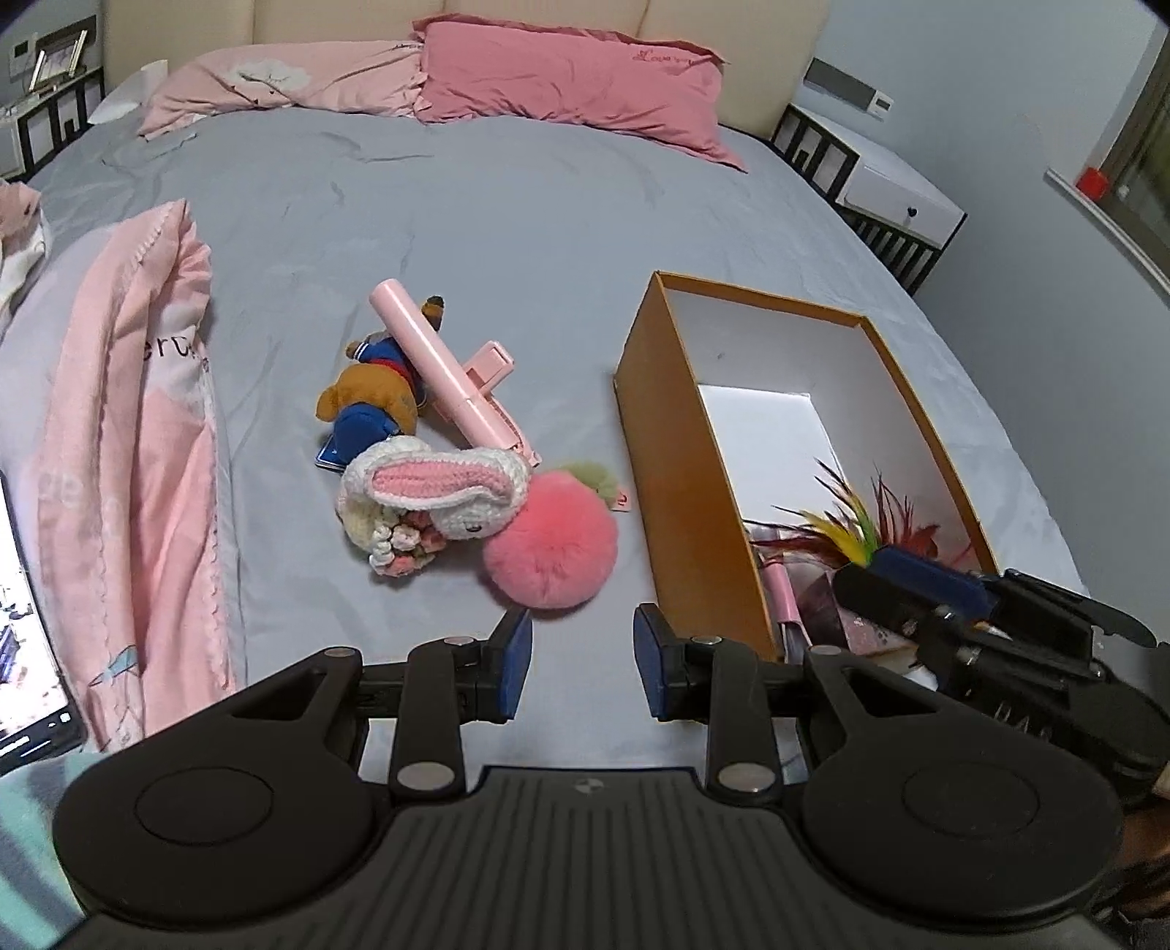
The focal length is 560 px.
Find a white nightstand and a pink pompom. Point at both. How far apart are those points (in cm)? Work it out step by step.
White nightstand: pixel (907, 222), depth ~ 108.6 cm
Pink pompom: pixel (554, 555), depth ~ 31.5 cm
Offset across the image ~ 112.6 cm
Depth offset = 108.6 - 31.5 = 77.1 cm
Total distance = sqrt(offset across the image**2 + depth offset**2) = sqrt(112.6**2 + 77.1**2) = 136.5 cm
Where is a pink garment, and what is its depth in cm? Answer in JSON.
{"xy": [128, 450], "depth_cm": 24.3}
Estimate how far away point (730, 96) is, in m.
1.033
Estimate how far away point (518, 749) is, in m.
0.299
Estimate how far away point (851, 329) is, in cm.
45.3
